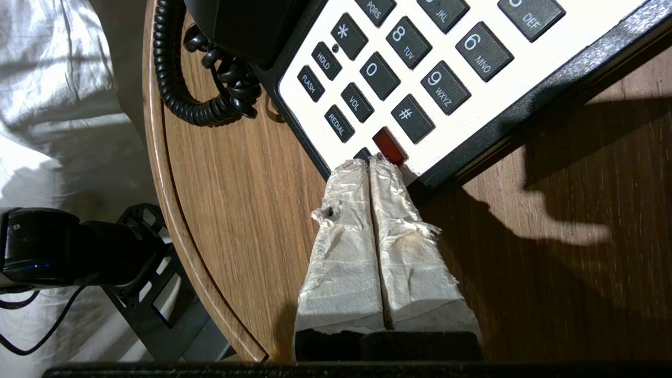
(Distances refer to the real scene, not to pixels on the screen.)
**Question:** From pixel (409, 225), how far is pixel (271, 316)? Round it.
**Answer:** Approx. 17 cm.

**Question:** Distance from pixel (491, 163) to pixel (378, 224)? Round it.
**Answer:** Approx. 8 cm.

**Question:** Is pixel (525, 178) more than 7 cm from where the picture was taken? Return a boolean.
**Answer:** True

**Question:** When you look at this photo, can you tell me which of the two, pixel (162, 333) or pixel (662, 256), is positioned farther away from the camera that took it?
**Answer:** Pixel (162, 333).

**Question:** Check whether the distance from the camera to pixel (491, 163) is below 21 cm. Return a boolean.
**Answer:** True

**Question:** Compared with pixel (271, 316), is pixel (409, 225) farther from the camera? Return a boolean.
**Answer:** False

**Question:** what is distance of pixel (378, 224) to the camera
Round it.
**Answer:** Approx. 9 cm.

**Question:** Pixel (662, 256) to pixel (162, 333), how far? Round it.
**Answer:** Approx. 51 cm.

